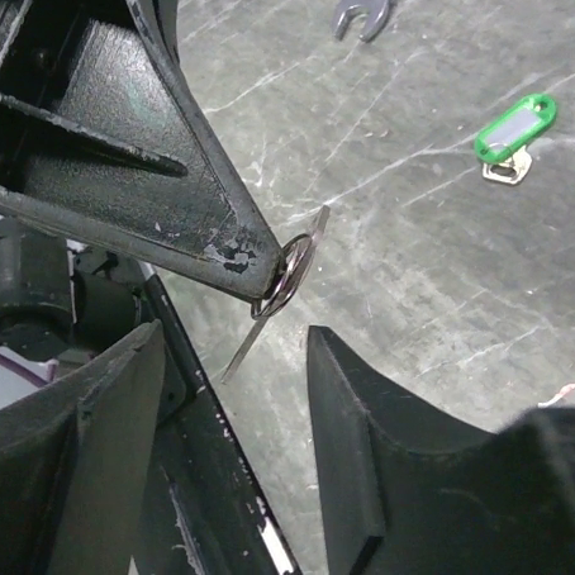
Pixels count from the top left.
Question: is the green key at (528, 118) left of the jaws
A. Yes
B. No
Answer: B.

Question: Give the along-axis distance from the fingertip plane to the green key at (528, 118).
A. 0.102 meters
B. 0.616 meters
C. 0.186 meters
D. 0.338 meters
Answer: C.

